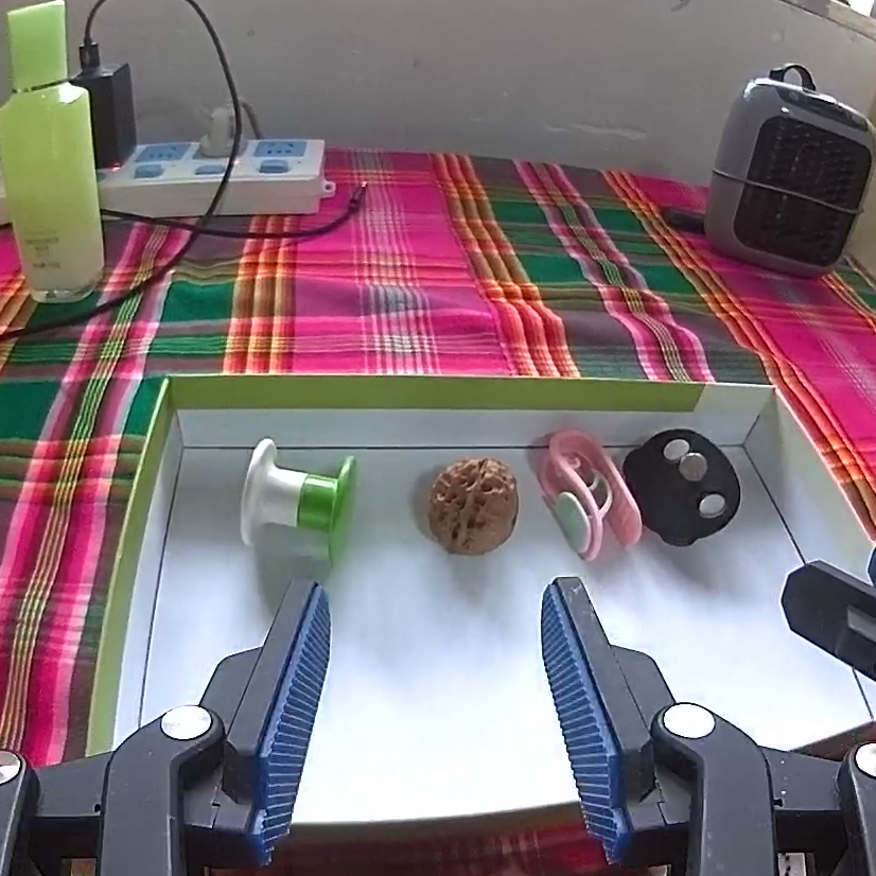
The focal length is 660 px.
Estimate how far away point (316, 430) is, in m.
0.24
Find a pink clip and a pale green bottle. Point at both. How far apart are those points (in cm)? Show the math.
Pink clip: pixel (583, 487), depth ~ 22.0 cm
Pale green bottle: pixel (41, 123), depth ~ 24.0 cm
Difference across the image ~ 28.4 cm
Depth difference = 24.0 - 22.0 = 2.0 cm
Straight-line distance = sqrt(difference across the image**2 + depth difference**2) = sqrt(28.4**2 + 2.0**2) = 28.5 cm
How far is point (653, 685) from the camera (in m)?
0.09
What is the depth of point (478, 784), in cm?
16.1
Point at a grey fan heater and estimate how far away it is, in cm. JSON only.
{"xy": [795, 152], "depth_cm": 35.7}
